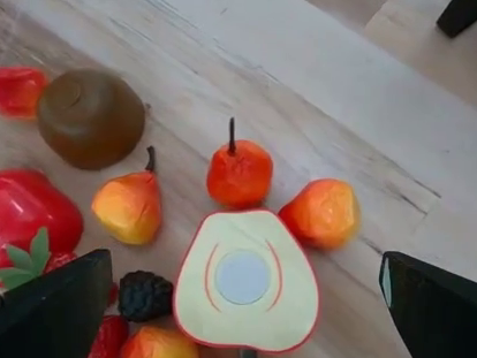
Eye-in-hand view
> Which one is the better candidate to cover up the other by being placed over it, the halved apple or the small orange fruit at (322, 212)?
The halved apple
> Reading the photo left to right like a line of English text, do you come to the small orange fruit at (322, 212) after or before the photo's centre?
After
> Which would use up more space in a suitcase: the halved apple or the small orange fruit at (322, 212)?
The halved apple
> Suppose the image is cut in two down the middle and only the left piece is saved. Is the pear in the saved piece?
Yes
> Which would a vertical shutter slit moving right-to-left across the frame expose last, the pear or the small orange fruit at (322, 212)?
The pear
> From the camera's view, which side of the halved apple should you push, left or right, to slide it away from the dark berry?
Left
